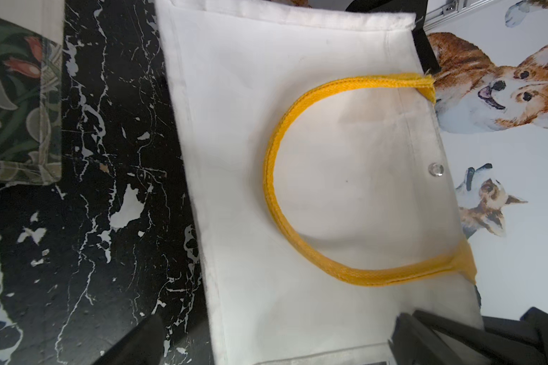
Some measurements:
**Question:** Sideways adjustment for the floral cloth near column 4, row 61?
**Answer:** 0.184 m to the left

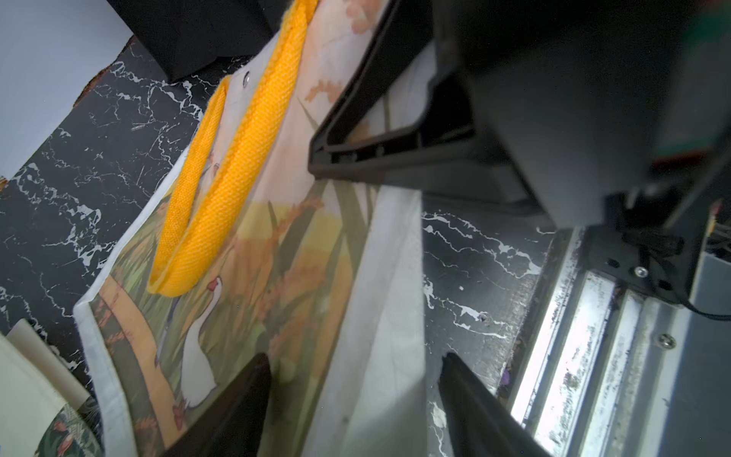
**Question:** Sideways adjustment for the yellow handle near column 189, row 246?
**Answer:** 0.091 m to the left

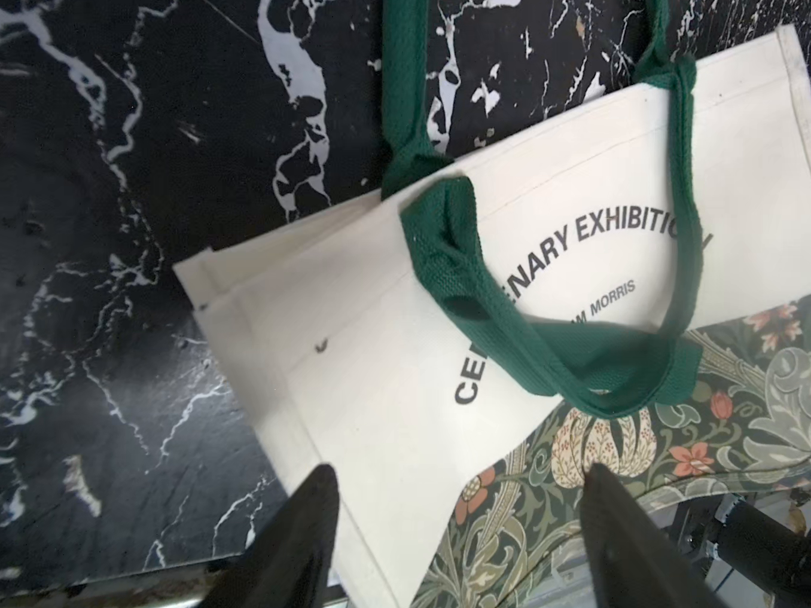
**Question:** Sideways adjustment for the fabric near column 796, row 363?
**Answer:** 0.229 m to the right

